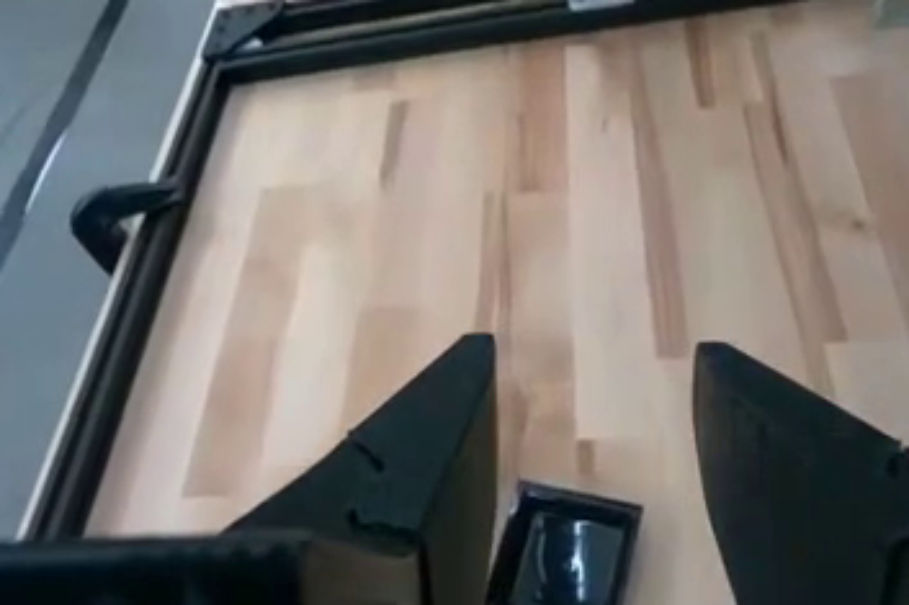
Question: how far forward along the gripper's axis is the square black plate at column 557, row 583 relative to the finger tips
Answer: 0.205 m

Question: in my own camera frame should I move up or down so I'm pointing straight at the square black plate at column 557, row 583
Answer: Down

